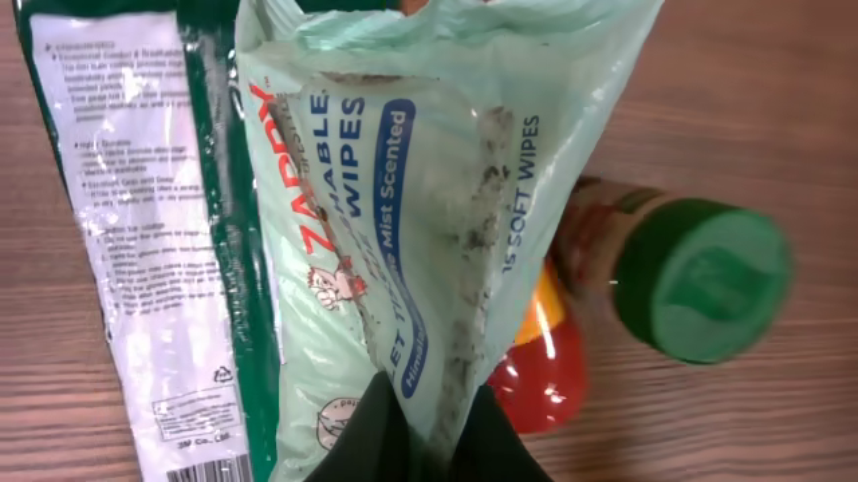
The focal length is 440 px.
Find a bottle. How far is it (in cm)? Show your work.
Position in the image: (675, 263)
Edges: (651, 345), (688, 198)
Apparent size = √((688 − 651)² + (345 − 198)²) = 152 px
Actual size ≈ 5.9 cm
Distance from the camera = focal length × actual size ÷ apparent size = 440 × 5.9 ÷ 152 = 17.1 cm
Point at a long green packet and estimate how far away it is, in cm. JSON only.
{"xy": [117, 52], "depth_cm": 15.9}
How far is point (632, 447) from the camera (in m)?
0.30
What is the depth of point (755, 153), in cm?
25.9
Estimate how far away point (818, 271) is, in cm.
29.8
